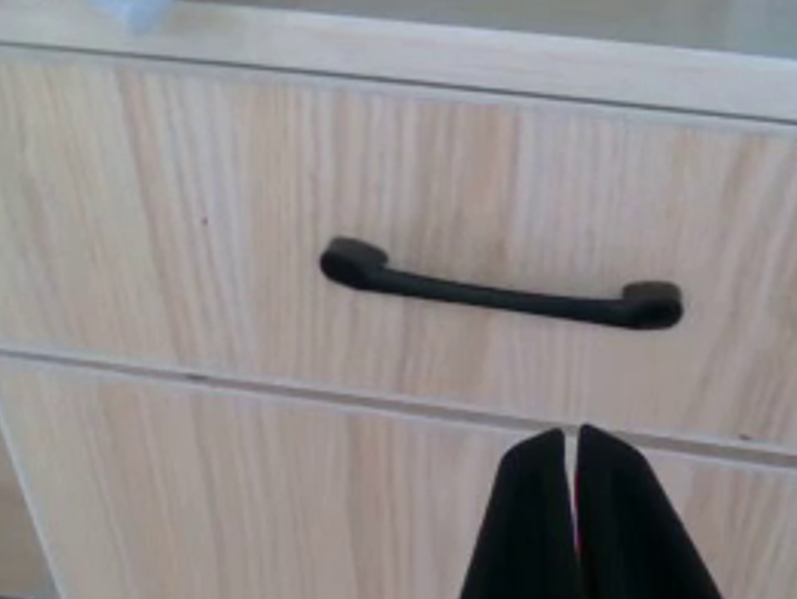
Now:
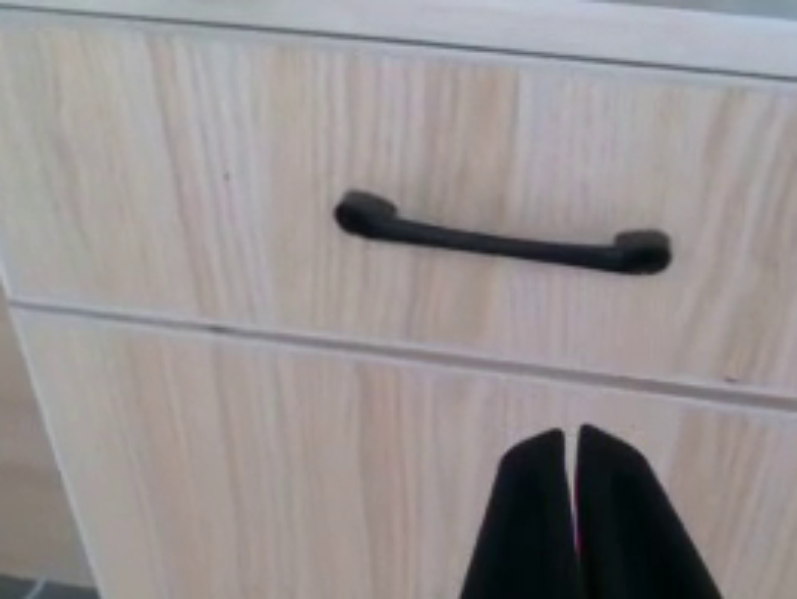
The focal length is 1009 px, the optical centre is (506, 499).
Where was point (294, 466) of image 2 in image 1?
[279, 518]
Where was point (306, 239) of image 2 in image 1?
[290, 287]
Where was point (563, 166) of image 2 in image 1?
[566, 214]
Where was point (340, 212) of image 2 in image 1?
[326, 260]
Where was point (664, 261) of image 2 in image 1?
[675, 315]
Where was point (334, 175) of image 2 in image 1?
[319, 220]
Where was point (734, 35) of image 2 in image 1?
[753, 77]
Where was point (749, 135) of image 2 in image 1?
[768, 184]
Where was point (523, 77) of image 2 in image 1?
[525, 119]
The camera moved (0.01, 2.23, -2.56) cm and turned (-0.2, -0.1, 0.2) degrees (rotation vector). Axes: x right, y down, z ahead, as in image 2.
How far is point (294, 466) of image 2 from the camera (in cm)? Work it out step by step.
In image 1: (279, 518)
Lens distortion: small
Corrected for the turn = (279, 518) rotated by (0.2, 0.1, -0.2) degrees = (281, 515)
Parallax in y = 515 - 466 = 49 px
Pixels from centre = 515 - 499 = 16 px
Depth = (focal length * move down - pixels from centre * move ahead) / parallax = (1009 * 2.23 - 16 * (-2.56)) / 49 = (2250.07 - (-40.96)) / 49 = 2291.03 / 49 = 46.8 cm
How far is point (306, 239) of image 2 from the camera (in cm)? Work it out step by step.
In image 1: (290, 287)
Lens distortion: small
Corrected for the turn = (290, 287) rotated by (0.2, 0.1, -0.2) degrees = (291, 284)
Parallax in y = 284 - 239 = 45 px
Pixels from centre = 284 - 499 = -215 px
Depth = (focal length * move down - pixels from centre * move ahead) / parallax = (1009 * 2.23 - (-215) * (-2.56)) / 45 = (2250.07 - 550.4) / 45 = 1699.67 / 45 = 37.8 cm
